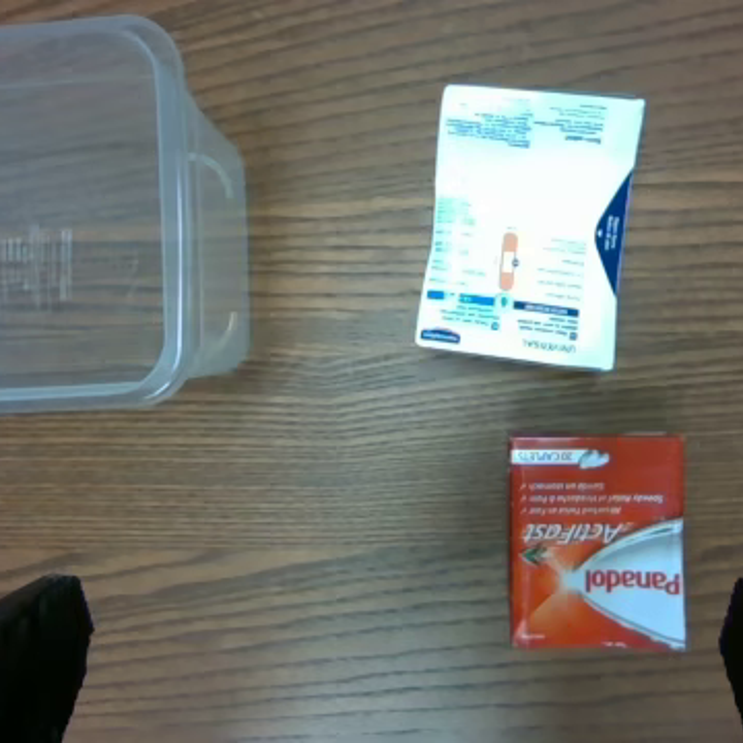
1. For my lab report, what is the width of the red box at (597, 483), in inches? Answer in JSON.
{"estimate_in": 2.7}
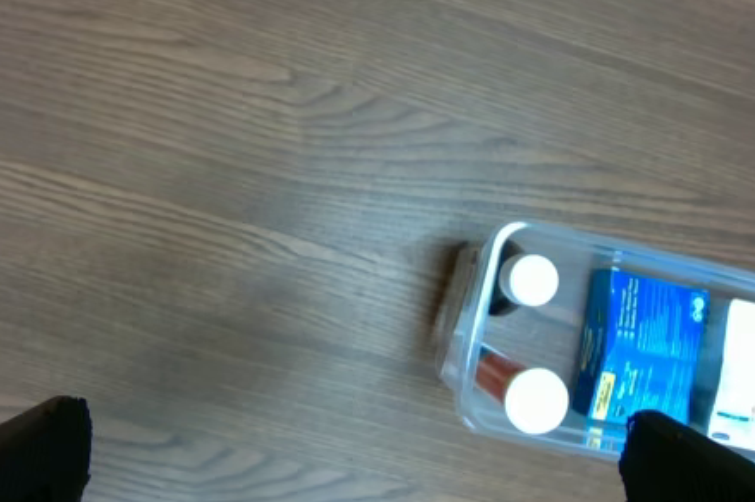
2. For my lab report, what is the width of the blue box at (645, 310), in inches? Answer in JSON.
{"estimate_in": 3.3}
